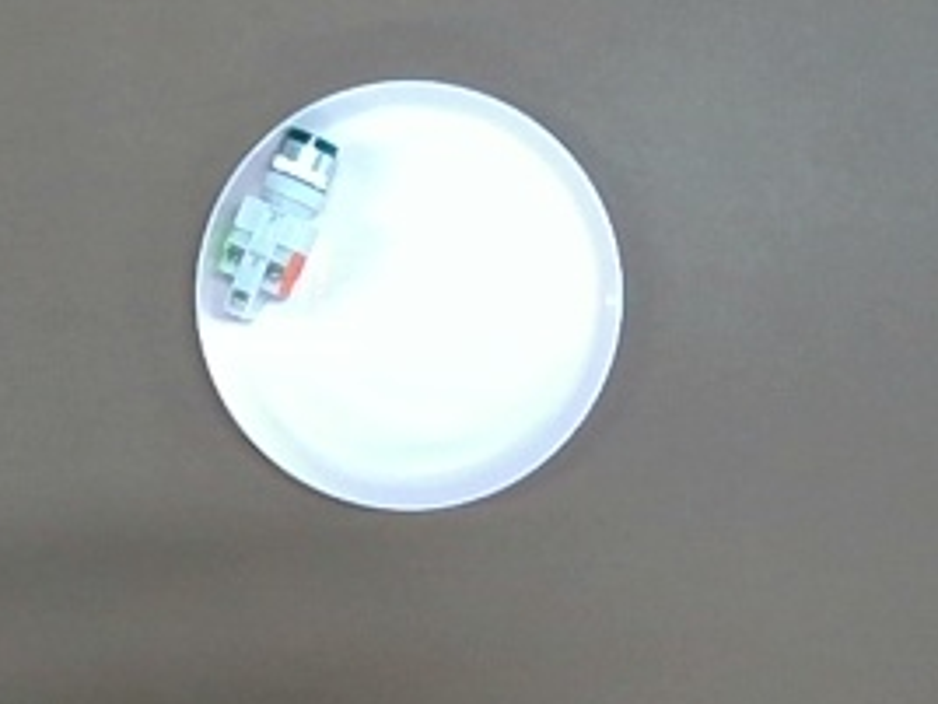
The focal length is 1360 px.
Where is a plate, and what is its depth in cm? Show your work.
Location: (460, 355)
Endpoints: (197, 295), (624, 295)
Apparent span = 624 - 197 = 427 px
Actual span: about 18.4 cm
Distance = focal length * actual span / apparent span = 1360 * 18.4 / 427 = 58.6 cm
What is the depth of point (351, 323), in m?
0.599
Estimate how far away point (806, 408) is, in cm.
59.9
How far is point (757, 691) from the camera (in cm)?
61.1
